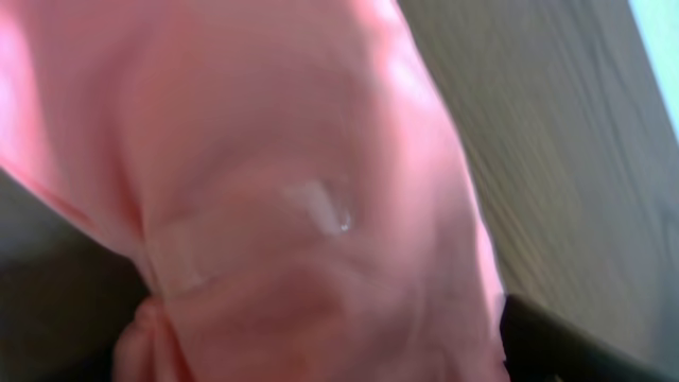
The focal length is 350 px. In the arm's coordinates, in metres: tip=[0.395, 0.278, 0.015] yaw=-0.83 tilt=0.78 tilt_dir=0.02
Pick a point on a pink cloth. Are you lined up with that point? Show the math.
Pink cloth: at (227, 131)
Going straight down, the gripper lands at: (296, 296)
Error right in the picture ≈ -0.024 m
Error up in the picture ≈ 0.054 m
Picture right, in the arm's axes = (cos(yaw), sin(yaw)) = (cos(-0.83), sin(-0.83)) = (0.675, -0.738)
Picture up, in the arm's axes = (-sin(yaw), cos(yaw)) = (0.738, 0.675)
Move = error right × picture right + error up × picture up = -0.024 × (0.675, -0.738) + 0.054 × (0.738, 0.675) = (0.024, 0.054) m
Target = tip + move = (0.395, 0.278) + (0.024, 0.054) = (0.419, 0.332) m
Length of the move = √(0.024² + 0.054²) = 0.059 m
Lined up (within 0.02 m)? 0.059 ≥ 0.02, so no
